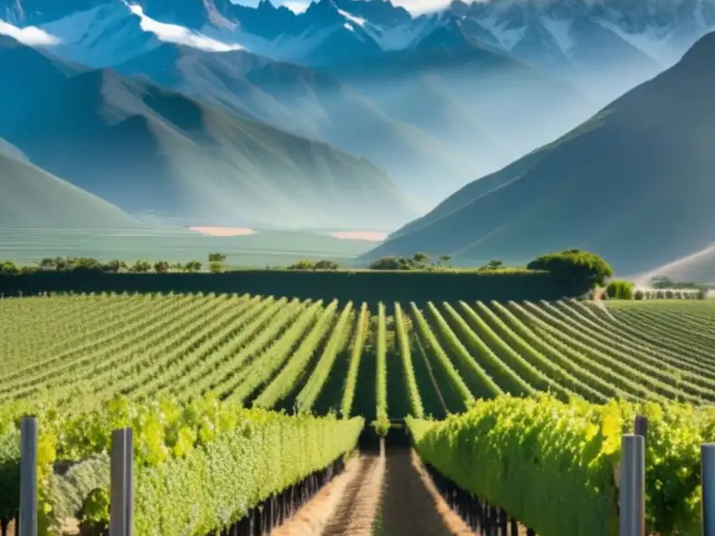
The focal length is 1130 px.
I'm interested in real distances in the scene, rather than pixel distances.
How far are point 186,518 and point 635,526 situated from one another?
9951 millimetres

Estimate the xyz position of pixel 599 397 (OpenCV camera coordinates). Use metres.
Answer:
(15.88, 8.52, 73.85)

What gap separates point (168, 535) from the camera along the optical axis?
18.7 meters

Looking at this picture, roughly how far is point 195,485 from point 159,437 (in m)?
1.10

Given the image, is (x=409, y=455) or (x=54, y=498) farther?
(x=409, y=455)

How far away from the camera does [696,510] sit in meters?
18.5

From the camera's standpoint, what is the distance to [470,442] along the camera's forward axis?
112 feet

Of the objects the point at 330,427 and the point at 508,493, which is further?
the point at 330,427

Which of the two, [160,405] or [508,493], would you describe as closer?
[508,493]

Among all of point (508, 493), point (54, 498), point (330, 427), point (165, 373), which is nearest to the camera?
point (54, 498)

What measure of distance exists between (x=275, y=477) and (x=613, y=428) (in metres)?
16.2

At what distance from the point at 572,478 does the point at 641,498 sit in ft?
19.7

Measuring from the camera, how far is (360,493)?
47.4m

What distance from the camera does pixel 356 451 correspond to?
260 ft

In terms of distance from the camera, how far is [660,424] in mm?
21762

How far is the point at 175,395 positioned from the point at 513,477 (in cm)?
4710

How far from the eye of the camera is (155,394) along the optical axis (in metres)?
69.1

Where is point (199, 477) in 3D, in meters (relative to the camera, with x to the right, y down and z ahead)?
(-2.94, 3.88, 21.04)

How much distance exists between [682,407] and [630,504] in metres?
25.2

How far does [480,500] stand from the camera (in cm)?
3358

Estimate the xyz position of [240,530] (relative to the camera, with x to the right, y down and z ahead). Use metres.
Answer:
(-2.89, 6.49, 27.96)

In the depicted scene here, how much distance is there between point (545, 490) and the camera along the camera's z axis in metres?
20.0

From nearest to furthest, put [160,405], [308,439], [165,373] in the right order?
1. [160,405]
2. [308,439]
3. [165,373]
